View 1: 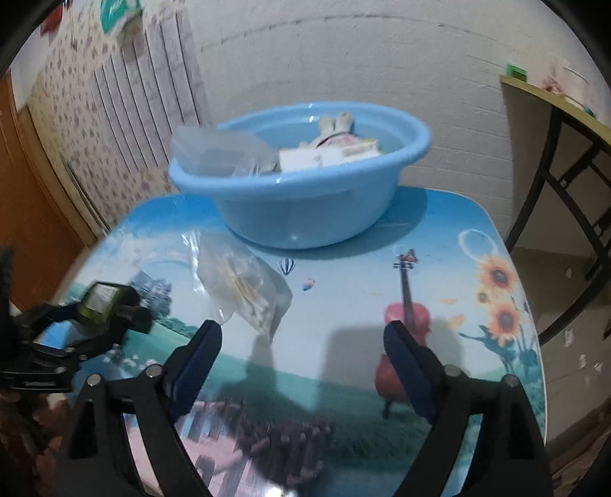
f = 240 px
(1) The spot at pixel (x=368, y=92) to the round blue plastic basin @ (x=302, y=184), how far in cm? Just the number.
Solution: 58.9
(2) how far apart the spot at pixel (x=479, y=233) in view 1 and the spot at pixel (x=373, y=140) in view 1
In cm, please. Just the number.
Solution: 16.5
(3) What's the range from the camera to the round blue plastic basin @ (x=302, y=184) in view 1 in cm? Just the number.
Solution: 11.7
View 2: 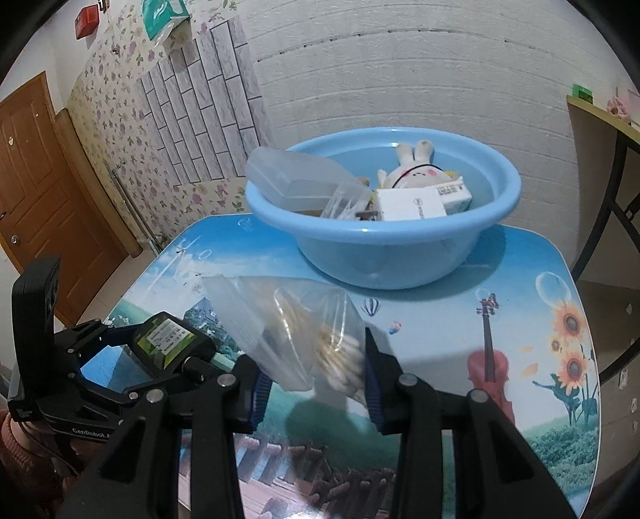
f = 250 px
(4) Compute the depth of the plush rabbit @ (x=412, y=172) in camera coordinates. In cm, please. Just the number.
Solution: 23.2
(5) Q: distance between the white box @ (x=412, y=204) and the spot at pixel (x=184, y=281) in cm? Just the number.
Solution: 27.9
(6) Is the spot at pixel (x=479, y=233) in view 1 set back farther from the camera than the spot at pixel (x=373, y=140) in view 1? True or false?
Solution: False
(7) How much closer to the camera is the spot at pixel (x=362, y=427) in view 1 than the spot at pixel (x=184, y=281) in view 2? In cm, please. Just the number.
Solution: 17.9
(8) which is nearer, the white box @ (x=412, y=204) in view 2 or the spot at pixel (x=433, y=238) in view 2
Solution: spot at pixel (x=433, y=238) in view 2
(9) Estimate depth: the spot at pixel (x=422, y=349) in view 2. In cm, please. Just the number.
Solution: 16.2
